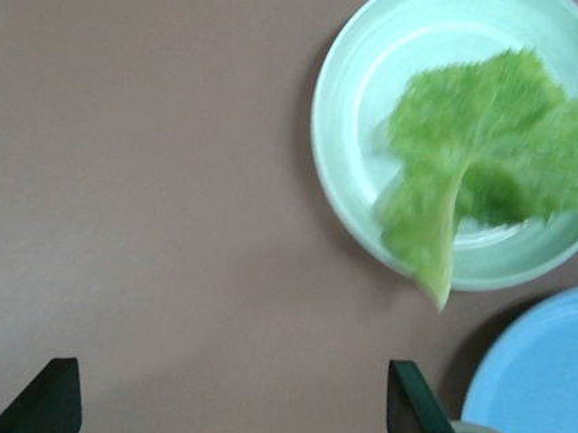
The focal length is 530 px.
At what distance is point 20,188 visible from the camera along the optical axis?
1.059ft

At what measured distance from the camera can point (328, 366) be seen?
0.340m

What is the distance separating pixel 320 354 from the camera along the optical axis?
339 mm

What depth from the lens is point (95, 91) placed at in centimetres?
32.6

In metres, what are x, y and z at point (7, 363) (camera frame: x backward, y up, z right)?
(-0.322, -0.092, -0.176)

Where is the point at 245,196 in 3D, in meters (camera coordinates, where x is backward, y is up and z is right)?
(-0.335, 0.013, -0.028)

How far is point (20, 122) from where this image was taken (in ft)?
1.058

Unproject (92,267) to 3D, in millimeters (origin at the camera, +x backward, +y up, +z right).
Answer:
(-327, -32, -124)

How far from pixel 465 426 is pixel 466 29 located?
0.924 feet

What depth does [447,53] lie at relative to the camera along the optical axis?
0.337 meters

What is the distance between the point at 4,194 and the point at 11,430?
9.72 inches

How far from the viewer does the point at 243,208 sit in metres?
0.335

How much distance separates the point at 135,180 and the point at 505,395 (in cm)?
26.9

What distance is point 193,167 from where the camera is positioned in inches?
13.07

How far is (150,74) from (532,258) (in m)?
0.267

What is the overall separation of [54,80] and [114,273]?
129 millimetres

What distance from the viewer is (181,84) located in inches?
13.03

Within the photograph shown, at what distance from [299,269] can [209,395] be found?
98 mm
